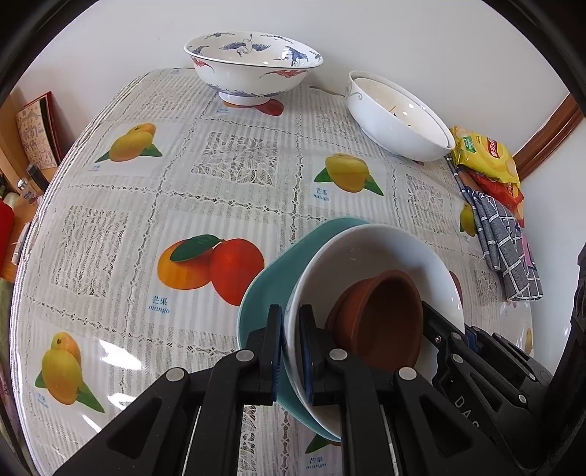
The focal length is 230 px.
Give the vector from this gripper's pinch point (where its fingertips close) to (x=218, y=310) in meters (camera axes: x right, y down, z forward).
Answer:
(-0.050, 0.005, 0.022)

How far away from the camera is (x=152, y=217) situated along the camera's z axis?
0.534 feet

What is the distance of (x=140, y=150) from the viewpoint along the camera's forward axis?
18.2cm

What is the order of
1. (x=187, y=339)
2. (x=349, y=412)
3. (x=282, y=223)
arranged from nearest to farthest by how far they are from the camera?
(x=349, y=412) → (x=187, y=339) → (x=282, y=223)

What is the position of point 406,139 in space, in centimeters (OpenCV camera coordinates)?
(14.7, -14.5, 22.8)

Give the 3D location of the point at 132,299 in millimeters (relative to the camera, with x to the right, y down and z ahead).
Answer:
(-117, 33, 136)

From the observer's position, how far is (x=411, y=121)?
31.2cm

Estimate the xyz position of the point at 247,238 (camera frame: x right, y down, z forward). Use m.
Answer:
(-0.034, -0.014, 0.179)

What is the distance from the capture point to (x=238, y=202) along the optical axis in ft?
0.62

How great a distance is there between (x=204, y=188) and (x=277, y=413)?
19.3 centimetres

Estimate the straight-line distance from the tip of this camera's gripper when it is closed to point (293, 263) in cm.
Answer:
3.0

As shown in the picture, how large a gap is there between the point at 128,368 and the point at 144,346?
0.078 feet

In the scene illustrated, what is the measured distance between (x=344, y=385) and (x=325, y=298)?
2.51 inches

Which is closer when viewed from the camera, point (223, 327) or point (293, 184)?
point (223, 327)

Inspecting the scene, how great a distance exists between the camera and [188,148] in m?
0.20

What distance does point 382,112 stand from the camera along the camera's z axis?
0.21 meters

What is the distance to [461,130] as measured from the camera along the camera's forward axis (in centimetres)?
31.3

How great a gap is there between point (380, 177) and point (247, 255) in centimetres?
18.6

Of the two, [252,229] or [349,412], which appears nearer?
[349,412]

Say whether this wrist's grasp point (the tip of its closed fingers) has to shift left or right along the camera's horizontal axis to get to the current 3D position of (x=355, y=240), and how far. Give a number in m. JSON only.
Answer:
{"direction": "right", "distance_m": 0.036}

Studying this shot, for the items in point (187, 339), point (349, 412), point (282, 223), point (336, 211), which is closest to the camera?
point (349, 412)

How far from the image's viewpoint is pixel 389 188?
246 mm

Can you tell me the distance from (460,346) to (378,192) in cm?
19.2

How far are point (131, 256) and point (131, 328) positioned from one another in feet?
0.18

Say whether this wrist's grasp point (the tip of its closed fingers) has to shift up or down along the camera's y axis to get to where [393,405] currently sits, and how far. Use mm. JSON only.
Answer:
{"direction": "down", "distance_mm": 17}

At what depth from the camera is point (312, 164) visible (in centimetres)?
22.3

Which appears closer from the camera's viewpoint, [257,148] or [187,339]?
[187,339]
